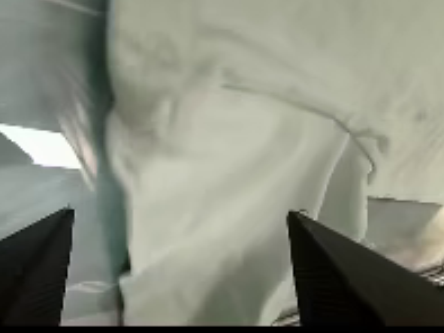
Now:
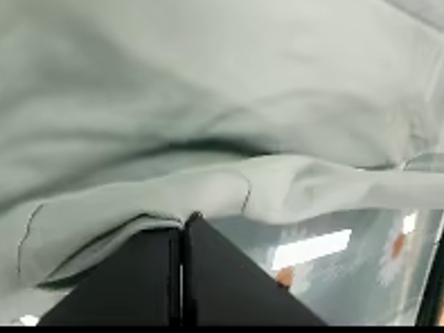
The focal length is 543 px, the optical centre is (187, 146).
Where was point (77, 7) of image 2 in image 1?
out of view
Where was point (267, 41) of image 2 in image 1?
out of view
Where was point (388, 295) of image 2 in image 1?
out of view
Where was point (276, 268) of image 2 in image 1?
out of view
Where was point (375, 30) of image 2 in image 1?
out of view
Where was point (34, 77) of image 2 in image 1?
out of view
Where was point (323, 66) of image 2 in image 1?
out of view
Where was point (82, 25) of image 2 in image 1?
out of view
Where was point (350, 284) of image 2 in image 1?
out of view
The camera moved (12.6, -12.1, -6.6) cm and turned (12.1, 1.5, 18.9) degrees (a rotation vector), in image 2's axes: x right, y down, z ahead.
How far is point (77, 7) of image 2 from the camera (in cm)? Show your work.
In image 1: out of view, so can't triangulate
Estimated depth ~ 27.0 cm
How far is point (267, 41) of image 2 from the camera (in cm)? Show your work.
In image 1: out of view, so can't triangulate
Estimated depth ~ 39.0 cm
